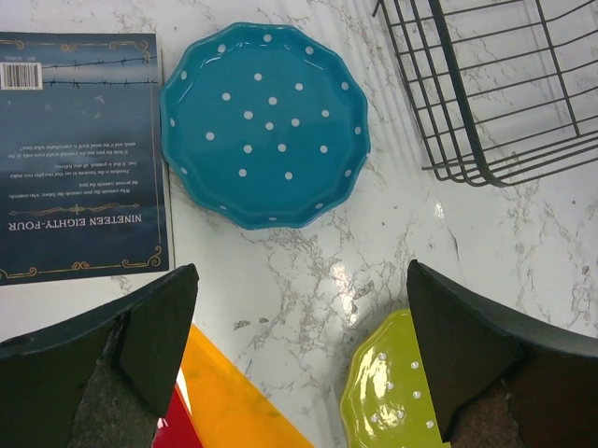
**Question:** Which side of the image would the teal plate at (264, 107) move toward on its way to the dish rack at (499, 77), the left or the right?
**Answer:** Right.

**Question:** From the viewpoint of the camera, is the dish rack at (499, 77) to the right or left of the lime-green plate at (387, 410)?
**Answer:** Right.

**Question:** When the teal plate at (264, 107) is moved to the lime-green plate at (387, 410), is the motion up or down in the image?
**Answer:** Down.

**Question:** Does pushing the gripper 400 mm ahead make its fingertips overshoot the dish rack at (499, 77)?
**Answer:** Yes.

